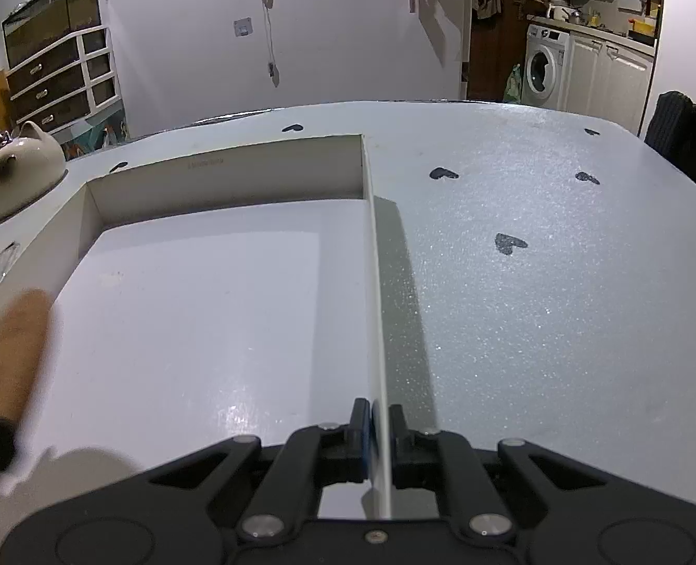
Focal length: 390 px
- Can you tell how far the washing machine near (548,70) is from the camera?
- 88.4 inches
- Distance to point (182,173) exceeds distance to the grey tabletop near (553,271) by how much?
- 3.1 inches
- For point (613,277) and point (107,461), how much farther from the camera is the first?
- 2.9 inches
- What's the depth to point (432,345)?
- 8.0 inches
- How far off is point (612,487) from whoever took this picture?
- 2.1 inches
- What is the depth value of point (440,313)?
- 8.6 inches
